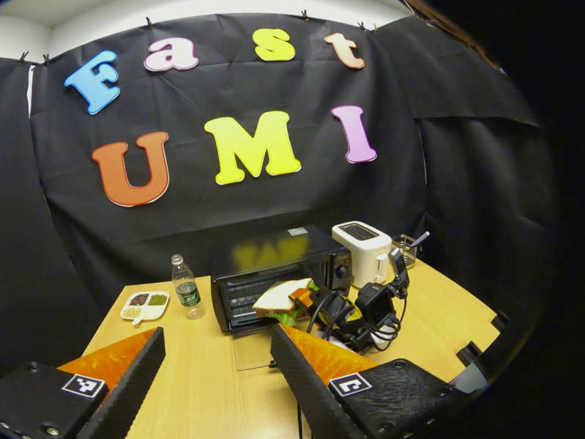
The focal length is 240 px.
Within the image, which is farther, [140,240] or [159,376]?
[140,240]

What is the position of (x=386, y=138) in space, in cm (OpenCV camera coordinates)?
(48.1, -43.2, 100.8)

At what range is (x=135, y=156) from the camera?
2.250 feet

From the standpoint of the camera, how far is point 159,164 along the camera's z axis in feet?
2.394

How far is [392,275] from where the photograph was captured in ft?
2.289

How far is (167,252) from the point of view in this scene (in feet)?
2.580

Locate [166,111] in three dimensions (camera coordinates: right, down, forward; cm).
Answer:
(-43.3, -47.5, 69.7)

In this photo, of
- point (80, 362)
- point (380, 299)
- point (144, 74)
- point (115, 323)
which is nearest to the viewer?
point (80, 362)

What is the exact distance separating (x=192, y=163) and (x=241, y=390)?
0.813 m

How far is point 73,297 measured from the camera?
557 mm

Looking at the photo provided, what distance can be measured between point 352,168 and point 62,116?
1.232 m

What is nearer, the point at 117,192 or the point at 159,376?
the point at 159,376

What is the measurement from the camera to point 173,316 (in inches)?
21.79

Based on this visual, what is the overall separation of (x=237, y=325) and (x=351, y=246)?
388 millimetres

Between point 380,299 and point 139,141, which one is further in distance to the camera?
point 139,141

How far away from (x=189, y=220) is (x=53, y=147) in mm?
676

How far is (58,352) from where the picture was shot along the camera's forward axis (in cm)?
37.5

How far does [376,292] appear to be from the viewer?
0.330m

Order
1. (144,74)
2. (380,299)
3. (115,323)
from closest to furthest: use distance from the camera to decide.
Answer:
1. (380,299)
2. (115,323)
3. (144,74)

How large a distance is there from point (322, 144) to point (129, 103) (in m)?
0.790

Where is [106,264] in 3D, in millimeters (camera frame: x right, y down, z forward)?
(-736, 210, 704)

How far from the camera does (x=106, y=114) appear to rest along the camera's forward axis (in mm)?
595

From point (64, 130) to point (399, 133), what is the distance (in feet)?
4.891
